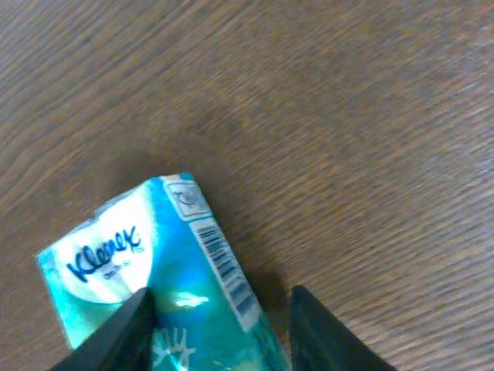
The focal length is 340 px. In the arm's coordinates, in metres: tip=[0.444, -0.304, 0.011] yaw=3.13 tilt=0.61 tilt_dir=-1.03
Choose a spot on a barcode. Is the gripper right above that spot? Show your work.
Barcode: at (211, 240)
Spot straight below the gripper: (221, 304)
Offset right in the picture ≈ -0.002 m
Offset up in the picture ≈ 0.018 m
Picture right, in the arm's axes = (cos(yaw), sin(yaw)) = (cos(3.13), sin(3.13)) = (-1.000, 0.012)
Picture up, in the arm's axes = (-sin(yaw), cos(yaw)) = (-0.012, -1.000)
Move = offset right · picture right + offset up · picture up = -0.002 · (-1.000, 0.012) + 0.018 · (-0.012, -1.000) = (0.002, -0.018) m
Goal = tip + move = (0.444, -0.304) + (0.002, -0.018) = (0.446, -0.322) m
Distance to move = √(0.002² + (-0.018)²) = 0.018 m
Lined up (within 0.02 m)? 0.018 < 0.02, so yes
